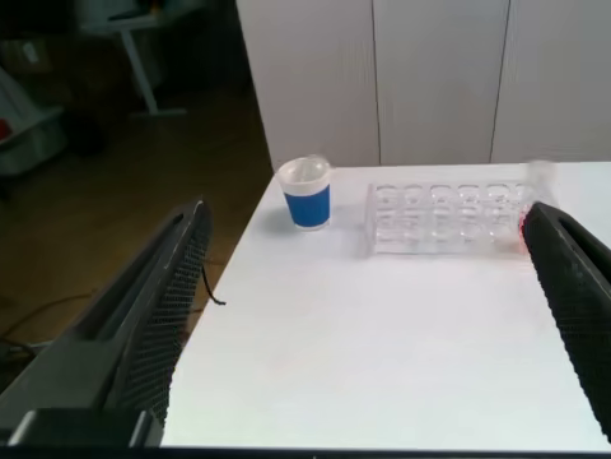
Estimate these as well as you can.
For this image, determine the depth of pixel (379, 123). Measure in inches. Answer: 55.9
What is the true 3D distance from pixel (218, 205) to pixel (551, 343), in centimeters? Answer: 194.4
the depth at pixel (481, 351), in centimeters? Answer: 42.1
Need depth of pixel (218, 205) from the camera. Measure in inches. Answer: 86.9
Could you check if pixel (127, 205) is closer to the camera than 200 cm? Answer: Nope.
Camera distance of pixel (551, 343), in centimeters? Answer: 41.4
